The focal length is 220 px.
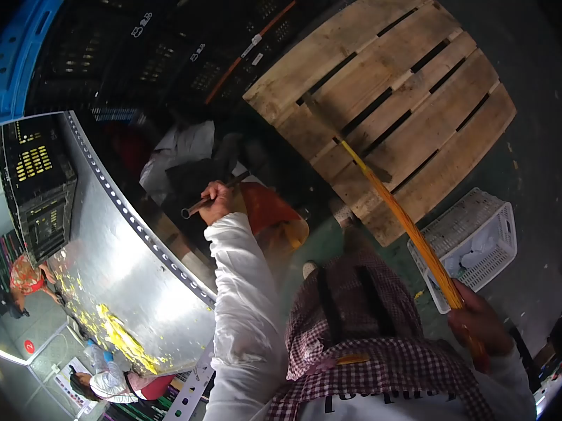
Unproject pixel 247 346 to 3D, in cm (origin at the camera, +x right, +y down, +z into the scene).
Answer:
(-4.0, 16.3, 22.0)

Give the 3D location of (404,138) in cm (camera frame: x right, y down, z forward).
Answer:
(51.1, -29.6, 75.0)

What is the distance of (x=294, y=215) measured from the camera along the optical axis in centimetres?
55.6

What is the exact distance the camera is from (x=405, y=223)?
40.6 cm

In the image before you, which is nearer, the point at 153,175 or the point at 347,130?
the point at 153,175

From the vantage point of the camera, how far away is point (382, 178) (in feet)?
2.748

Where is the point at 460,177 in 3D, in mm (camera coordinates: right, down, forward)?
(809, -146, 717)

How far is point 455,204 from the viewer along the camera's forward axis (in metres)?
0.872

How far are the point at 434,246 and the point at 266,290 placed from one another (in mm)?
917

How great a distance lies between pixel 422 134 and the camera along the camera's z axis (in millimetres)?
722

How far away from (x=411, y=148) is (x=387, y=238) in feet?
1.403

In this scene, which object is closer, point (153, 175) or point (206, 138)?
point (153, 175)

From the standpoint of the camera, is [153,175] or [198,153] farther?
[198,153]

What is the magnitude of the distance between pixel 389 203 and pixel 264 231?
40.2 centimetres

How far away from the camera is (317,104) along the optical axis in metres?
0.699

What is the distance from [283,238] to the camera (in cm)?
64.2

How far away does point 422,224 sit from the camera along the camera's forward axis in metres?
0.925

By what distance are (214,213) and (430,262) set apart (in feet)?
1.360

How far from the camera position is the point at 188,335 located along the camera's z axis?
1.541ft

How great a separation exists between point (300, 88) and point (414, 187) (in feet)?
2.127

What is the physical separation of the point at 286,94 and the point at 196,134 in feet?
1.293
